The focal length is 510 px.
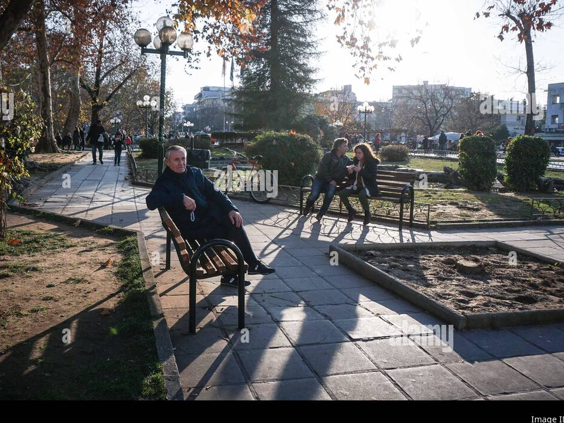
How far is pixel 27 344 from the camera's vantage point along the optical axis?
12.1 ft

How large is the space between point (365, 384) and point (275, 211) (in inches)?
305

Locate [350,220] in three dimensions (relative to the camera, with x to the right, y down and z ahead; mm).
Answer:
(1272, 166, 9570)

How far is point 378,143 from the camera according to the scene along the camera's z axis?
132ft

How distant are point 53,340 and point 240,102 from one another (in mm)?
35755

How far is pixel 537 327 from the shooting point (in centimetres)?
450

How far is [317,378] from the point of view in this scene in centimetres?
337

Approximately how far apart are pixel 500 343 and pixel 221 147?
110ft

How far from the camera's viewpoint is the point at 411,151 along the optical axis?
44.2m

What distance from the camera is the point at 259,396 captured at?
10.1 ft

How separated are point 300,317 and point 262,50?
33.4m

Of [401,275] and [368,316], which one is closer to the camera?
[368,316]

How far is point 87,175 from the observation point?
17696 millimetres

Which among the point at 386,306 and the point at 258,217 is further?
the point at 258,217

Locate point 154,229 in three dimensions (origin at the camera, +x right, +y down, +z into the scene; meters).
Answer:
(-2.12, 0.31, 8.31)

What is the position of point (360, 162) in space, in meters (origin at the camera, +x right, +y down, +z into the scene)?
(1.41, -0.90, 9.33)

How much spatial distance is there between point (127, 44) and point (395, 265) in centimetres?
3435

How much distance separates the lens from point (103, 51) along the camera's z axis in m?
34.0

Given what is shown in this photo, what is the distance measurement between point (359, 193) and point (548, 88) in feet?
256

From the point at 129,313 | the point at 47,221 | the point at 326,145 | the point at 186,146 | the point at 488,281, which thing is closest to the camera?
the point at 129,313

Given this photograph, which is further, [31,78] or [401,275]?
[31,78]

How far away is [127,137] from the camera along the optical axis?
3688cm

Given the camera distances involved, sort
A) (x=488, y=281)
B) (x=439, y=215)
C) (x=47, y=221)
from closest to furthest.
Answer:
(x=488, y=281), (x=47, y=221), (x=439, y=215)
